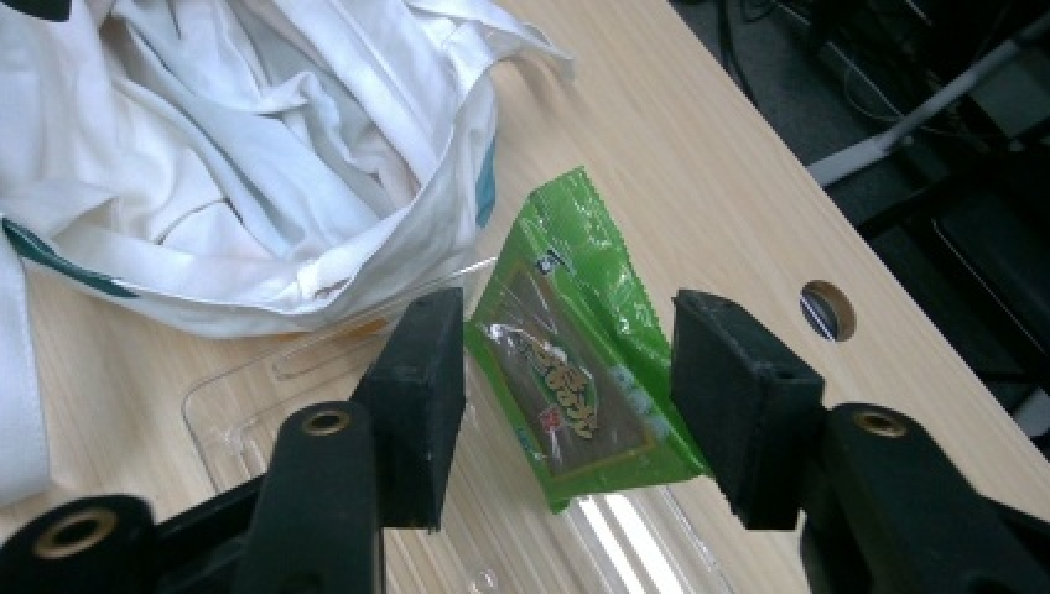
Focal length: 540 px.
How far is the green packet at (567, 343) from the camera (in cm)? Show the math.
Physical size ≈ 10.7 cm
Edges: (514, 226), (631, 486)
Size in the image = √((631 - 514)² + (486 - 226)²) = 285 px
Distance = focal length · physical size / size in the image = 540 · 10.7 / 285 = 20.3 cm
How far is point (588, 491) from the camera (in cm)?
23.4
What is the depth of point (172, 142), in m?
0.30
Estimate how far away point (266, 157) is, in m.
0.30
